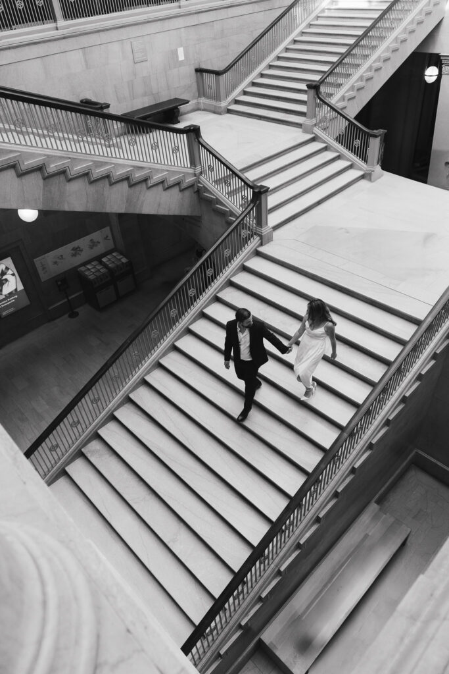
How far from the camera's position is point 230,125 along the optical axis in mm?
12938

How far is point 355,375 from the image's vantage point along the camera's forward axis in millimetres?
7211

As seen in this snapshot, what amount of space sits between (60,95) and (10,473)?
11.2 metres

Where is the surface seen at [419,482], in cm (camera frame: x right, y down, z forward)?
(383, 286, 911)

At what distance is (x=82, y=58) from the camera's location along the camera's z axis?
1059cm

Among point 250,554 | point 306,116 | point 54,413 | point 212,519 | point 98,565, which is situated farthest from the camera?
point 306,116

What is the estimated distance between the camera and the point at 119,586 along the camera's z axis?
1.29 meters

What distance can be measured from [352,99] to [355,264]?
20.5 feet

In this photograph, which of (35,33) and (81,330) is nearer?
(35,33)

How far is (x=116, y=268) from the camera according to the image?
13.6 meters

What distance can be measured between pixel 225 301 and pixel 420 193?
223 inches

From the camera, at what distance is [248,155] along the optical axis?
36.8 feet

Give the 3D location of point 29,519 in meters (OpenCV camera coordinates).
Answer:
(-0.56, 0.53, 1.34)

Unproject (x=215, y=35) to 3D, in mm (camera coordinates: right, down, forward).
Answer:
(-243, -8564, 13227)

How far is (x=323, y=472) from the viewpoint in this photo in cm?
595

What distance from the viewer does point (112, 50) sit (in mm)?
11055

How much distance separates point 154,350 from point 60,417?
2.05m

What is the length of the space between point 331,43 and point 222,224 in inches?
302

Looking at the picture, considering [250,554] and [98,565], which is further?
[250,554]

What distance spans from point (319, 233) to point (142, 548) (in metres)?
6.74

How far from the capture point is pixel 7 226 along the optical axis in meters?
11.4

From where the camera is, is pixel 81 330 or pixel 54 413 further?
pixel 81 330

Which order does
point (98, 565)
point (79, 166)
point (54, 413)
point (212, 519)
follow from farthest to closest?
1. point (54, 413)
2. point (79, 166)
3. point (212, 519)
4. point (98, 565)
